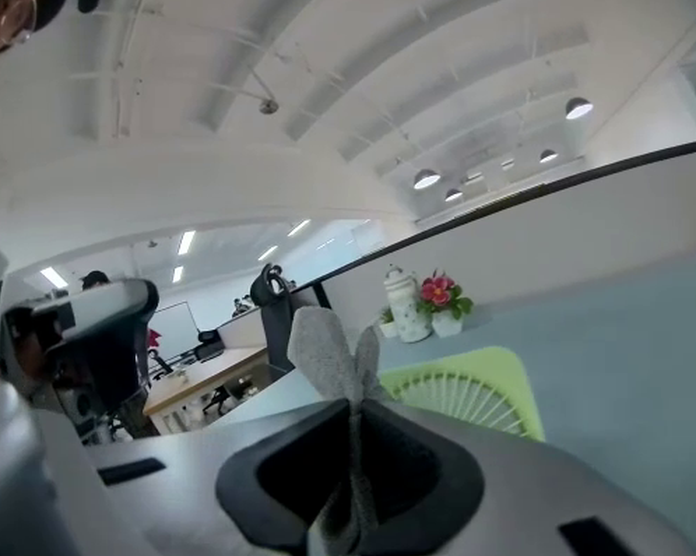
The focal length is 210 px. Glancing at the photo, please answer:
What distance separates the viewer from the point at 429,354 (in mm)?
384

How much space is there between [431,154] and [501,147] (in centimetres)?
181.3

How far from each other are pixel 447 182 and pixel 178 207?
606.4cm

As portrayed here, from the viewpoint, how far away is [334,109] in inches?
117.78

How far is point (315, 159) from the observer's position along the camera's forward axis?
144.73 inches

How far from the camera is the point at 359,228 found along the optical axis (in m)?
5.668

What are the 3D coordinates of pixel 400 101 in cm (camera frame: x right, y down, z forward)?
(90.8, -325.1, 316.2)

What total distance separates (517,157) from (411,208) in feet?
10.966

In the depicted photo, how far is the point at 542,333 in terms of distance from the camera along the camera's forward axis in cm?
26.5

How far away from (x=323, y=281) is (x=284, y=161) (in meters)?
3.078

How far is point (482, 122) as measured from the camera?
3.643 meters

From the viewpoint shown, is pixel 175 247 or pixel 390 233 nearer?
pixel 175 247

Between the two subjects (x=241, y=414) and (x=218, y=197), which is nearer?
(x=241, y=414)

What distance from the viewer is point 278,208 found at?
2888 millimetres

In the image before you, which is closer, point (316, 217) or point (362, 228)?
point (316, 217)

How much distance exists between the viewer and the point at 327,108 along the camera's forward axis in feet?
9.174

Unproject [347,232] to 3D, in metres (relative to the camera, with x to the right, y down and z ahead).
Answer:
(-0.025, -1.279, 5.844)
